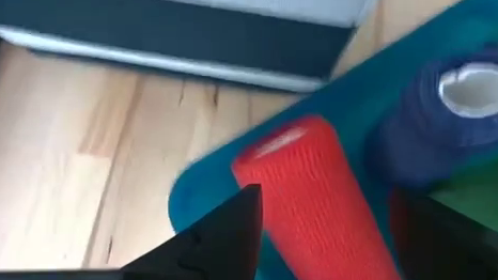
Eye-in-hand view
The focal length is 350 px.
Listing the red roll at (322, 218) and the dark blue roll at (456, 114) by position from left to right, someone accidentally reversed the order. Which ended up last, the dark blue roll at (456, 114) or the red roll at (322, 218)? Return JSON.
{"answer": "the red roll"}
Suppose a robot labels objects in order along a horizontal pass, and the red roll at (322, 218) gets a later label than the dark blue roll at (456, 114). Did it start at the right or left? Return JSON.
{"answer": "right"}
